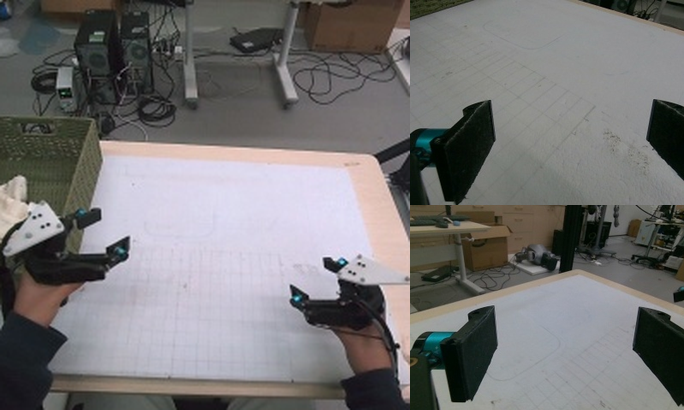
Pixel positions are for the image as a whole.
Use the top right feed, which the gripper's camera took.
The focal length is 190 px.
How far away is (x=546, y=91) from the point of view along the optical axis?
231 millimetres

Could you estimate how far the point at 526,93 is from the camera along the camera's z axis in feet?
0.753

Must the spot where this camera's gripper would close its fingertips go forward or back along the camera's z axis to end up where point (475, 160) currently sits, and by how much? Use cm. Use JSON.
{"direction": "back", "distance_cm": 3.2}

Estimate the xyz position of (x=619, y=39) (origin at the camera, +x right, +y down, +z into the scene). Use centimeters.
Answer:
(12.7, -11.0, 32.2)

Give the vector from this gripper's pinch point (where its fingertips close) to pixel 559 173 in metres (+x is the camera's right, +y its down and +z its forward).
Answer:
(-0.001, 0.056, 0.049)

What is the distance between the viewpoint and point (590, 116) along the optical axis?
204 millimetres

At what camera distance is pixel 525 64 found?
271 mm

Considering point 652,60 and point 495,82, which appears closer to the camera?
point 495,82

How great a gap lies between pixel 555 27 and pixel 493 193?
0.987 feet

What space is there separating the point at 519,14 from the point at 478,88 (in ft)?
0.776

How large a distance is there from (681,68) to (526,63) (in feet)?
0.747

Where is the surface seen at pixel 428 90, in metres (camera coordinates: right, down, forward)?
(-0.147, -0.015, 0.233)

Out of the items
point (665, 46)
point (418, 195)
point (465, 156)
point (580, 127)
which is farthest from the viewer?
point (665, 46)

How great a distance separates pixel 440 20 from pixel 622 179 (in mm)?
422

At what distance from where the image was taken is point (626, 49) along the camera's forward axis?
0.302m

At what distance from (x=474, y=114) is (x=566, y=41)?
0.267 metres

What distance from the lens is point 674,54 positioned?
0.292 m

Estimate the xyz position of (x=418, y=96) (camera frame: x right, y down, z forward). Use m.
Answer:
(-0.155, -0.007, 0.226)

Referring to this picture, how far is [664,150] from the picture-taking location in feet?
0.274

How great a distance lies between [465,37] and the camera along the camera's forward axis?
325 millimetres

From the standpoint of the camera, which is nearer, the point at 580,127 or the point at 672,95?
the point at 580,127

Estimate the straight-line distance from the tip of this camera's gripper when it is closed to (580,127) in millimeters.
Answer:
89

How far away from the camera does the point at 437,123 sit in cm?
19.9

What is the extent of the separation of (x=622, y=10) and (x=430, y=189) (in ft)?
5.777

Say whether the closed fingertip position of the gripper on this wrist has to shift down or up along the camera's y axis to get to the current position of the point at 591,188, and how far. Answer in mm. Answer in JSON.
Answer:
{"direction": "down", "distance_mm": 65}

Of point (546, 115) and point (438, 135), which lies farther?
point (546, 115)

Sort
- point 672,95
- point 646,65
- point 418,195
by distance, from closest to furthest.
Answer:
point 418,195, point 672,95, point 646,65
